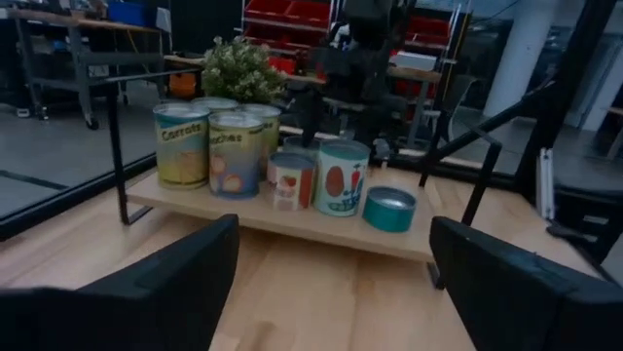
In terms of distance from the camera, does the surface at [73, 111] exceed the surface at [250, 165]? yes
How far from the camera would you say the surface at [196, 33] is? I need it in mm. ~3850 millimetres
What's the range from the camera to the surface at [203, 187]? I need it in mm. ~420 millimetres
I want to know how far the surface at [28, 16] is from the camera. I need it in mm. ~2703 millimetres
